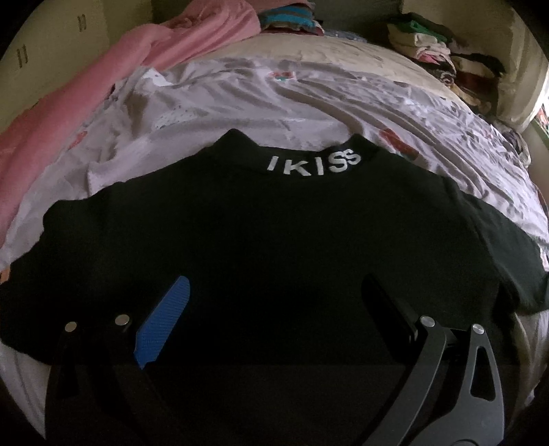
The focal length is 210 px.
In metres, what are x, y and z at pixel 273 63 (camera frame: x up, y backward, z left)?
(0.359, -0.396, 0.001)

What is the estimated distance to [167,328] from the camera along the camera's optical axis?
7.9 cm

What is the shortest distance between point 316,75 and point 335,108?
19.1cm

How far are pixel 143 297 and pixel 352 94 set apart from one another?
1.324 ft

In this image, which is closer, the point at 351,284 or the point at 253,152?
the point at 351,284

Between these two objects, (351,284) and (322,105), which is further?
(322,105)

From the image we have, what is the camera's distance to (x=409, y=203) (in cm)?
15.7

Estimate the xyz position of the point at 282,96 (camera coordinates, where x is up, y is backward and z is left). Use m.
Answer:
(0.190, -0.292, -0.013)

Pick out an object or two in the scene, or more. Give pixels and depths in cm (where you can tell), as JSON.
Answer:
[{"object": "pink blanket", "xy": [69, 100]}, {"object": "pale printed sheet", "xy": [309, 100], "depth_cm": 27.6}, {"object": "black sweater", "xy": [268, 233], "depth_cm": 13.9}]

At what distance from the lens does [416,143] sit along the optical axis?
242 millimetres

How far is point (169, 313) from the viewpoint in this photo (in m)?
0.084

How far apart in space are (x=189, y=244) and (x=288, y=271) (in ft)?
0.222

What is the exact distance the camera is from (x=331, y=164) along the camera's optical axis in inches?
6.88

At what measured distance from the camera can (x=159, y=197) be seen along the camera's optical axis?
0.499 ft

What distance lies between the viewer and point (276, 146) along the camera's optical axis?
0.658 ft

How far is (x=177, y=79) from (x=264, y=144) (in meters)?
0.382

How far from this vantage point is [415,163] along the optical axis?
209 mm

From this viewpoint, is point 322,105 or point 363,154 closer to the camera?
point 363,154
